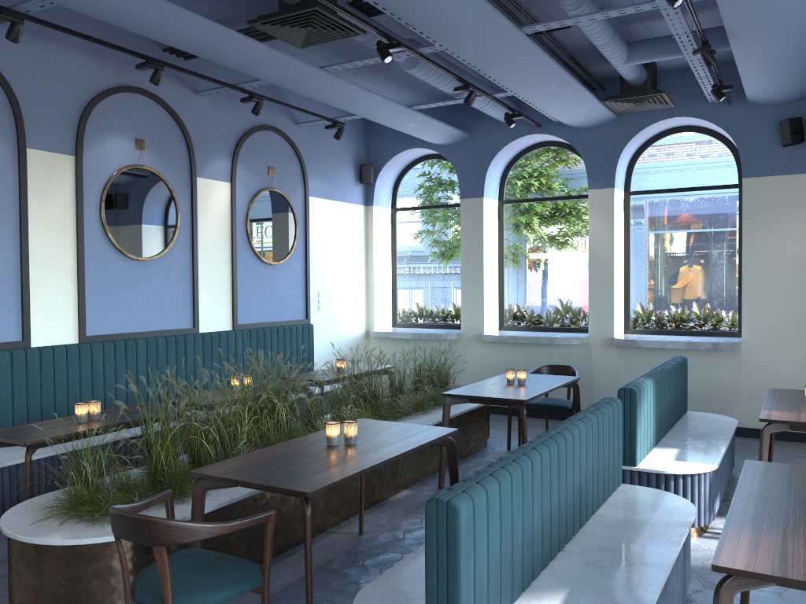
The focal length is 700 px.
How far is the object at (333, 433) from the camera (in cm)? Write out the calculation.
Edges: (332, 420), (332, 446)
True size ≈ 13.6 cm
Size in pixels = 446 − 420 = 26 px
Distance = focal length × true size / size in pixels = 700 × 13.6 / 26 = 366.2 cm
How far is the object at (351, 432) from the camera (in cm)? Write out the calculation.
Edges: (350, 420), (351, 444)
True size ≈ 13.5 cm
Size in pixels = √((351 − 350)² + (444 − 420)²) = 24 px
Distance = focal length × true size / size in pixels = 700 × 13.5 / 24 = 393.8 cm
